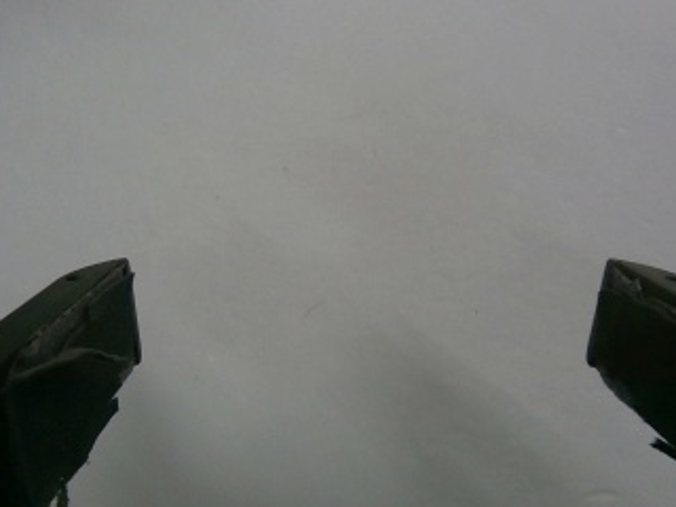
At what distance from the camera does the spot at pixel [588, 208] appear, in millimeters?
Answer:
165mm
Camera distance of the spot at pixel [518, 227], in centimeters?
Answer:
16.3cm
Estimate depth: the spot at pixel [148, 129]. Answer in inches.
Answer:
7.5in
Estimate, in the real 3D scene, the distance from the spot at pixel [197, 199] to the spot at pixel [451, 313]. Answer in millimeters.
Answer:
102mm
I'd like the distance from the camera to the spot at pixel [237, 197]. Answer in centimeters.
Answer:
17.4cm
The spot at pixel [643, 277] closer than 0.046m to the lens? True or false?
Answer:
false
